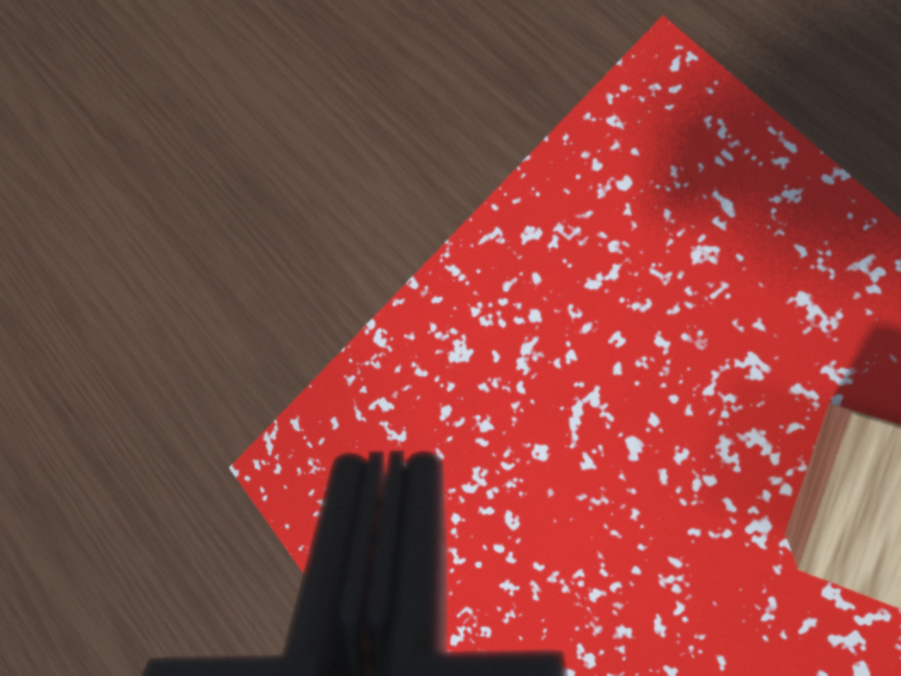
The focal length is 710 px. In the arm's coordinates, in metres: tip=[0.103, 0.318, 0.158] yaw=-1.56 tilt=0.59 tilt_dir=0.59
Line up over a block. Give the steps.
Block: pixel (852, 506)
Going straight down, the gripper lands at: (570, 432)
Offset right in the picture ≈ 0.068 m
Offset up in the picture ≈ -0.012 m
Picture right, in the arm's axes = (cos(yaw), sin(yaw)) = (cos(-1.56), sin(-1.56)) = (0.011, -1.000)
Picture up, in the arm's axes = (-sin(yaw), cos(yaw)) = (1.000, 0.011)
Move = offset right × picture right + offset up × picture up = 0.068 × (0.011, -1.000) + (-0.012) × (1.000, 0.011) = (-0.011, -0.068) m
New position = tip + move = (0.103, 0.318) + (-0.011, -0.068) = (0.092, 0.250) m
Length of the move = √((-0.011)² + (-0.068)²) = 0.069 m
Lined up to begin with (within 0.02 m)? 0.069 ≥ 0.02, so no
